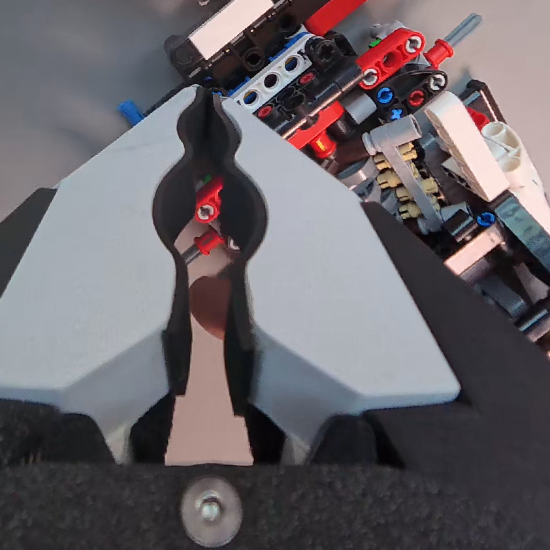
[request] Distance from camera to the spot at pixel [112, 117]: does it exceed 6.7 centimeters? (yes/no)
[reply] yes
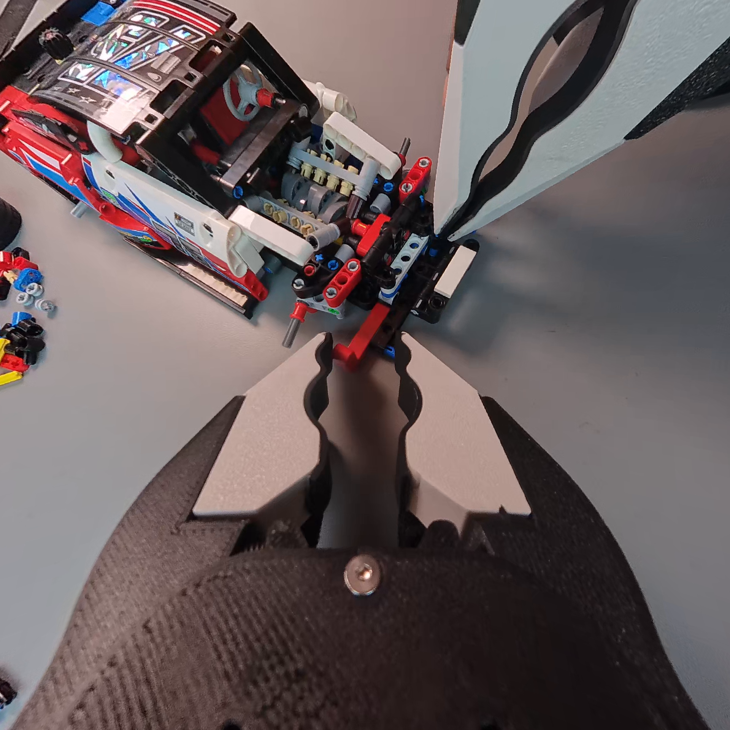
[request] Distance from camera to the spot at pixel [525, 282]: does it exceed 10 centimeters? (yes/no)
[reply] yes
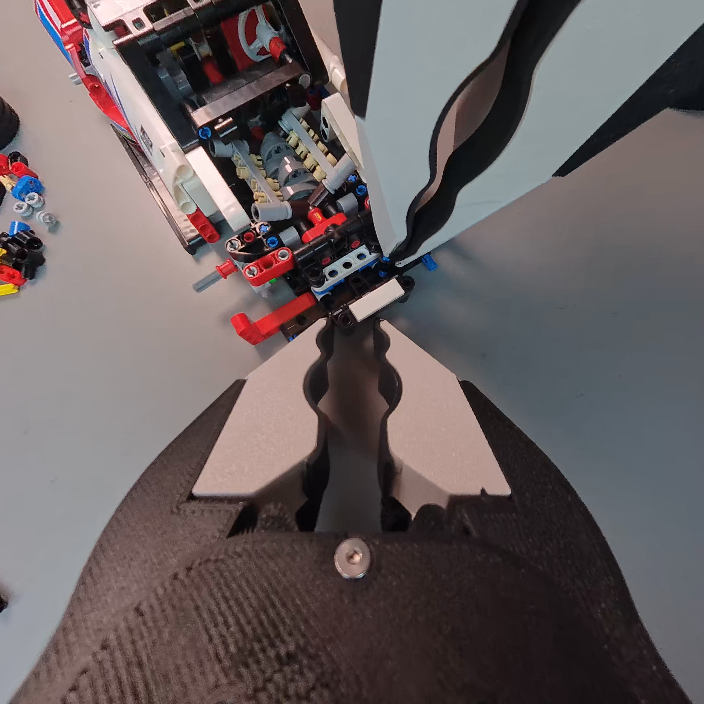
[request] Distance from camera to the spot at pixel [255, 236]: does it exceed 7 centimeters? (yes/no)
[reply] yes
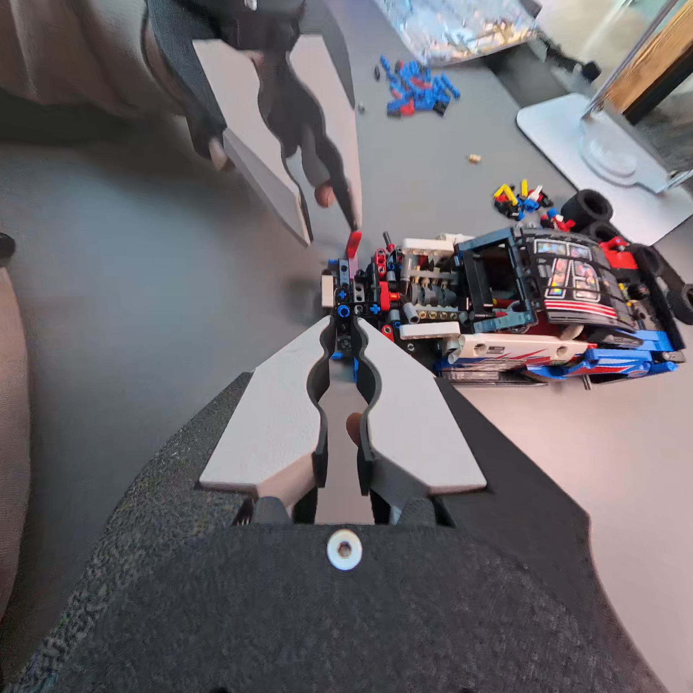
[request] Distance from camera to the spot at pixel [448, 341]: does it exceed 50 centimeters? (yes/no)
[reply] no
